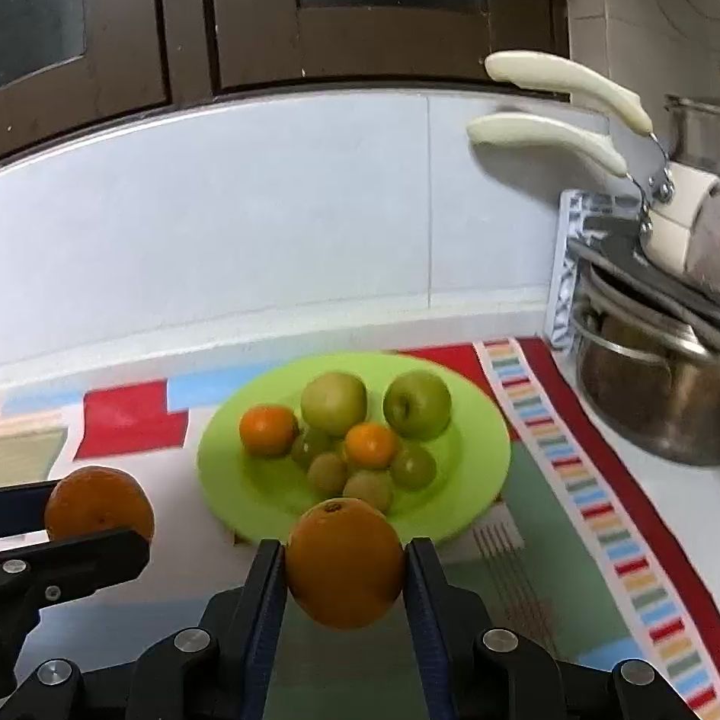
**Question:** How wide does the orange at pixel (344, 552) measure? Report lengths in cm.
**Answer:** approximately 3.1 cm

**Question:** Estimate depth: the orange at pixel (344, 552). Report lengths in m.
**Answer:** approximately 0.106 m

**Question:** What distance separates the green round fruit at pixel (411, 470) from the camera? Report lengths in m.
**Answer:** approximately 0.293 m

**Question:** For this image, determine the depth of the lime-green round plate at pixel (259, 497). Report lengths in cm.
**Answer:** approximately 29.7 cm

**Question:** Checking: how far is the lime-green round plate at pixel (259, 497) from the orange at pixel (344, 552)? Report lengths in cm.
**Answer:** approximately 20.0 cm

